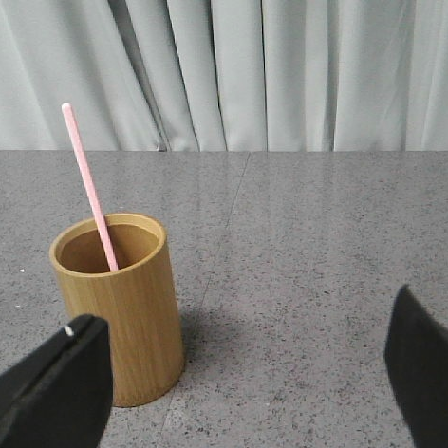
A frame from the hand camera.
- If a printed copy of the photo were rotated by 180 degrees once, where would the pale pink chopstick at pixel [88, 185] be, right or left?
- Right.
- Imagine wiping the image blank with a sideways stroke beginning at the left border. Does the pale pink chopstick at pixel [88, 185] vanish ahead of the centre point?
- Yes.
